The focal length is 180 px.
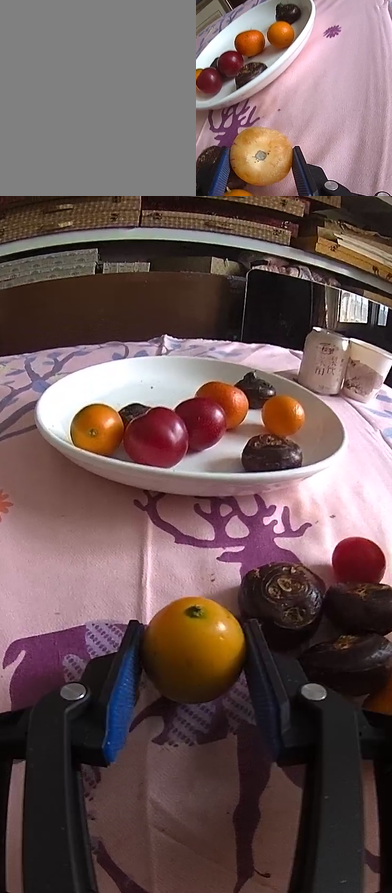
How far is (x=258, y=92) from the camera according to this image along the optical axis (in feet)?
0.726

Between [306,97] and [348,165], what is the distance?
3.24 inches

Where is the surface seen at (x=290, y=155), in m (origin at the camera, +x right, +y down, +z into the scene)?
(-0.002, 0.036, 0.111)

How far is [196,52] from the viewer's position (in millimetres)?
504

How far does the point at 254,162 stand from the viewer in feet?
0.341

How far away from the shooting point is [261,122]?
0.626ft

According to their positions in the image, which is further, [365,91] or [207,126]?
[207,126]

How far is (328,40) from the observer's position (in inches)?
8.50

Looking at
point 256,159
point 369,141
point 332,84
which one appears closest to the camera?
point 256,159

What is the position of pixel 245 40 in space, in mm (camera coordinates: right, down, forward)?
(-66, -82, 241)

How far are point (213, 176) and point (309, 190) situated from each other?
0.150 ft

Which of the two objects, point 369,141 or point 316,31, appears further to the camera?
point 316,31

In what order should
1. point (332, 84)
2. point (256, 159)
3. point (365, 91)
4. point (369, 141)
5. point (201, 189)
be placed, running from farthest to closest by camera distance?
point (332, 84)
point (365, 91)
point (369, 141)
point (256, 159)
point (201, 189)

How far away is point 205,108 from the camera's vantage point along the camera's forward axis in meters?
0.197

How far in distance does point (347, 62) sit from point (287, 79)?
7.1 cm

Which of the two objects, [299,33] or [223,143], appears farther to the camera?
[299,33]

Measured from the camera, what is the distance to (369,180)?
0.353ft

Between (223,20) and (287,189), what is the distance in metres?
0.556

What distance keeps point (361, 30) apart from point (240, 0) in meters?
1.125

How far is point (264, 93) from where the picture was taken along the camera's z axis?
21.4 centimetres

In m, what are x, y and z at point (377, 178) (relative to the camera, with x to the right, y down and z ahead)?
(0.059, 0.052, 0.106)

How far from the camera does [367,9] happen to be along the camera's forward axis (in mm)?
216

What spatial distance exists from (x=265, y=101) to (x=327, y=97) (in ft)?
0.241
